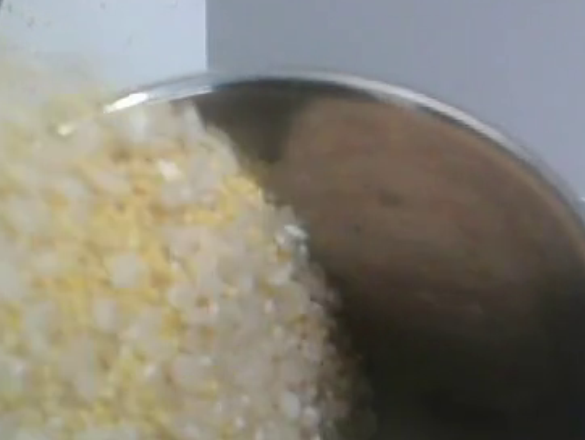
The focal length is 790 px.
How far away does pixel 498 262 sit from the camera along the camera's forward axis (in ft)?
0.326

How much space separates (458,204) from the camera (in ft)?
0.328

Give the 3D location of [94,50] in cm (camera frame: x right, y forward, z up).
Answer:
(-7.6, 30.4, 6.5)

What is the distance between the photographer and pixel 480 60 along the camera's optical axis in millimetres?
736

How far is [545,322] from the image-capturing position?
96mm

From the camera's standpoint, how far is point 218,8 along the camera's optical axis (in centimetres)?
40.3

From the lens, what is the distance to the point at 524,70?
0.739 metres

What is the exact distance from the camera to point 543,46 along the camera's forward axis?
716 mm

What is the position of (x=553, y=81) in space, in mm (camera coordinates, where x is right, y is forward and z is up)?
(244, 747, 130)

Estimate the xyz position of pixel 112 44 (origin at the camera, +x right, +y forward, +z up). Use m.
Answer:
(-0.072, 0.315, 0.070)

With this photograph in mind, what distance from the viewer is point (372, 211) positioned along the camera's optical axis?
0.351 ft

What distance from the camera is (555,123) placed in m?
0.784
